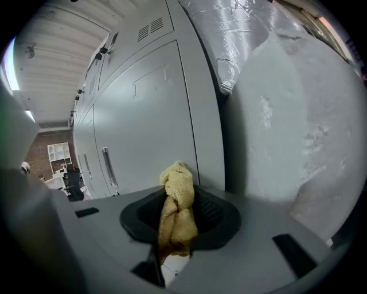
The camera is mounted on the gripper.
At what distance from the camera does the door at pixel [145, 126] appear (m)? approximately 0.12 m
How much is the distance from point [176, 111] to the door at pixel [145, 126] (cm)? approximately 5 cm
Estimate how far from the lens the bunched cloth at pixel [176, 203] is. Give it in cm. approximately 8 cm
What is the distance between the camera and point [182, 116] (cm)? approximately 10 cm
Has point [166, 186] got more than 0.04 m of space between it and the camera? yes
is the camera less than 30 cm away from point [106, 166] yes
